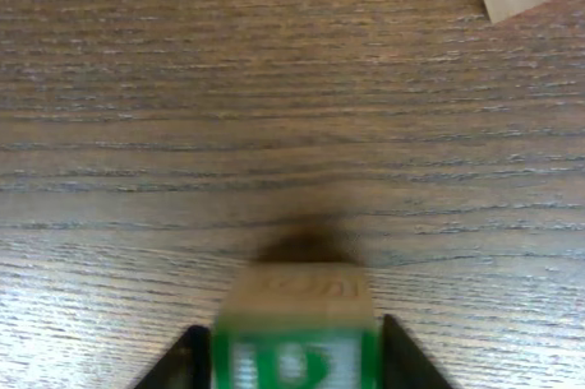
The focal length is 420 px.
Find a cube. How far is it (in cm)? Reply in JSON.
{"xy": [295, 338], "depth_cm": 7.7}
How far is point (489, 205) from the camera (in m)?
0.099
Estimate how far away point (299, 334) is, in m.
0.077
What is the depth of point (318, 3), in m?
0.094
